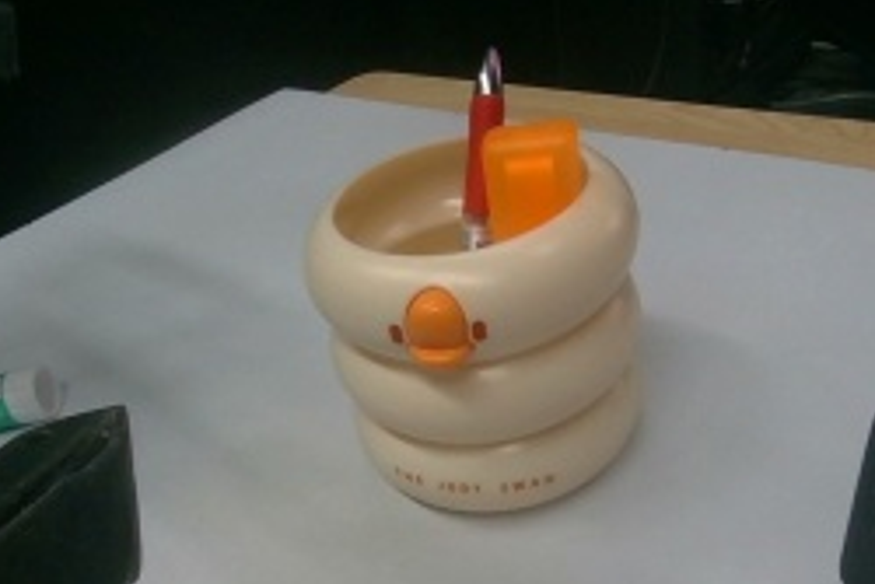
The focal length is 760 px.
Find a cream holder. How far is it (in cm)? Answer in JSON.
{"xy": [488, 337], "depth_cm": 20.1}
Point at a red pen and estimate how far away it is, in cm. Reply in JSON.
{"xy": [488, 103], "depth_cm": 24.5}
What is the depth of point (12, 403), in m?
0.339
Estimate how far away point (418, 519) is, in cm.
26.5
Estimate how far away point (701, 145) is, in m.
0.470
